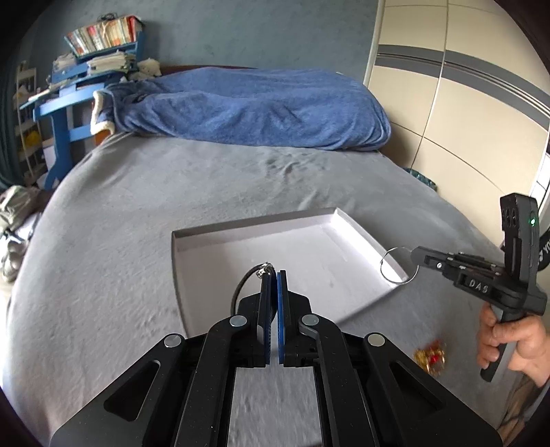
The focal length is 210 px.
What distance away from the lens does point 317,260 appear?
317 millimetres

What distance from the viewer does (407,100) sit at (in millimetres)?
1203

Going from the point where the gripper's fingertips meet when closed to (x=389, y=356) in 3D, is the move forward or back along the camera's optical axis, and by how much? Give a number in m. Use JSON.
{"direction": "back", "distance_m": 0.079}

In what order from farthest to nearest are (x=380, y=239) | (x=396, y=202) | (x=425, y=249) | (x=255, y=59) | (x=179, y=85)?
(x=255, y=59) → (x=179, y=85) → (x=396, y=202) → (x=380, y=239) → (x=425, y=249)

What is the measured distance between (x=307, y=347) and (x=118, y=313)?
0.242m

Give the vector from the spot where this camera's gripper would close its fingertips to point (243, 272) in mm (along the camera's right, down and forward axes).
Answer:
(-43, 26, 149)

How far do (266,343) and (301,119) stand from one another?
94.5 cm

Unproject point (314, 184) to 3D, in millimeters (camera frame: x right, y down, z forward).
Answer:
(102, -112, 540)

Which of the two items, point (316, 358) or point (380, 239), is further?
point (380, 239)

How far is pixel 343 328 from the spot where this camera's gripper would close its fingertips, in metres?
0.156

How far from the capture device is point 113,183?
0.393 meters

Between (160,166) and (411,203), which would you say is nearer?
(160,166)

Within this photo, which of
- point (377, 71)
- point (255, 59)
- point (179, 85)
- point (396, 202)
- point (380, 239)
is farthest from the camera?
point (377, 71)

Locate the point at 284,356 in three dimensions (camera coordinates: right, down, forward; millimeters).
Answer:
(3, 43, 61)

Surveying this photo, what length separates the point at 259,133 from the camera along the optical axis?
0.805 m

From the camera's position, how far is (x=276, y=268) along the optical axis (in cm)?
29.5

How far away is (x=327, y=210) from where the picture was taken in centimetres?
38.3

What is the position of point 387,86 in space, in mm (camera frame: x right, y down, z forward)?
(977, -1228, 1356)

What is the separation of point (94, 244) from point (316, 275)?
358mm

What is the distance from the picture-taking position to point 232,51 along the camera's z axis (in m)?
1.134

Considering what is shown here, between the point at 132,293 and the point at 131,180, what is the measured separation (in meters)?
0.337

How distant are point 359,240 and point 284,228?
0.134 meters

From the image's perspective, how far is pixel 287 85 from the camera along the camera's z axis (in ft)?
2.940

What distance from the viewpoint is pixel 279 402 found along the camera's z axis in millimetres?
153

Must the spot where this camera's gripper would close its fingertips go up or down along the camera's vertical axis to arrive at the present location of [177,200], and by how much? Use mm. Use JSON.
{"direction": "up", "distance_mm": 87}

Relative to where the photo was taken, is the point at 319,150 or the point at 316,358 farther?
the point at 319,150

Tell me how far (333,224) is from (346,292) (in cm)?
15.5
